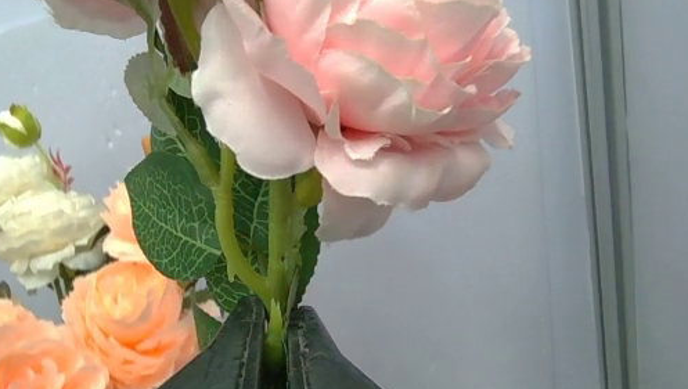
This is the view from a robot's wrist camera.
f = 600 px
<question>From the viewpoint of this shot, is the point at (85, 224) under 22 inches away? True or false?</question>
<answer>true</answer>
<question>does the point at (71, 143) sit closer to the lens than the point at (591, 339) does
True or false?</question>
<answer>true</answer>
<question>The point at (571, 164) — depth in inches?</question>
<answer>24.6</answer>
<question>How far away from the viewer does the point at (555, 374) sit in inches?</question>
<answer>27.5</answer>
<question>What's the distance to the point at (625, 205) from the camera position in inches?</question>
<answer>23.7</answer>
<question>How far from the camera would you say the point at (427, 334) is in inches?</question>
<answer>26.1</answer>
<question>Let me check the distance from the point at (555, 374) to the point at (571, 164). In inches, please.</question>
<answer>9.8</answer>
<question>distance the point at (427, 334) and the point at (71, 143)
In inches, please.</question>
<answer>16.6</answer>
